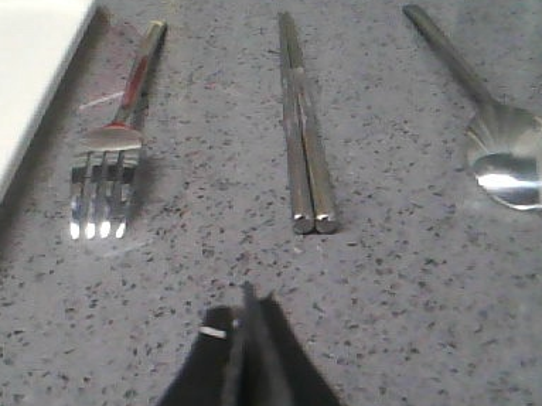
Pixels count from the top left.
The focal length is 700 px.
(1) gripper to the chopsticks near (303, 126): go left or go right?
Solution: The answer is right.
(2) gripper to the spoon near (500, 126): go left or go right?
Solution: The answer is right.
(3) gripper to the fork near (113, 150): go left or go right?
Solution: The answer is left.
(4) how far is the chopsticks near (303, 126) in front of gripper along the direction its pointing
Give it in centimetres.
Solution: Something like 16 centimetres.
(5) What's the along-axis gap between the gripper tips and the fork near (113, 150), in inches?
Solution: Approximately 5 inches.
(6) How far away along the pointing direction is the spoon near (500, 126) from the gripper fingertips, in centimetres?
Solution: That'd be 15 centimetres.
